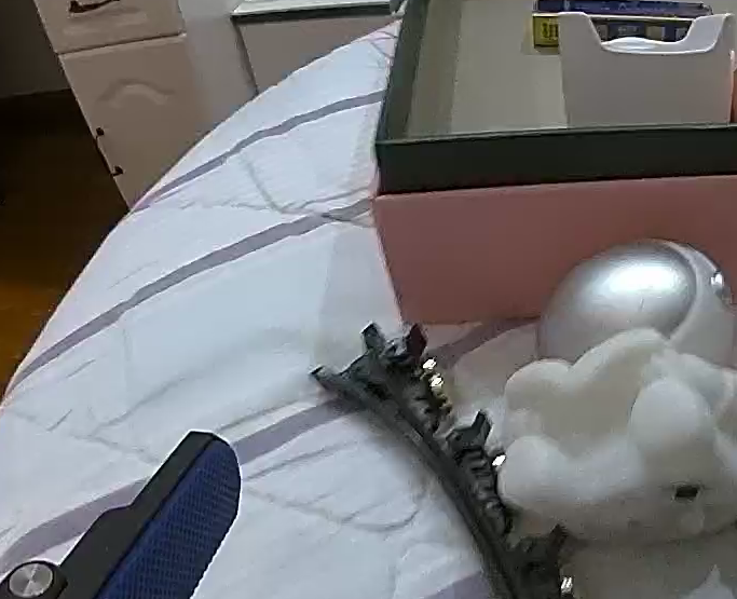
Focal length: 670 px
Need depth of the spot at pixel <706, 266> from the camera.

~13.2 cm

Work out how far the spot at pixel <733, 439> is from the spot at pixel <83, 552>.

~10.7 cm

Is the distance from the camera to the spot at pixel <369, 275> greater than the distance to the spot at pixel <83, 195>?

no

Work out how far the spot at pixel <176, 168> is from the camera's viewpoint.

~26.6 cm

What depth would a depth sensor at the camera report for the spot at pixel <83, 552>?

~8.1 cm

What's the range from the camera to the spot at pixel <118, 135>?

~117.6 cm

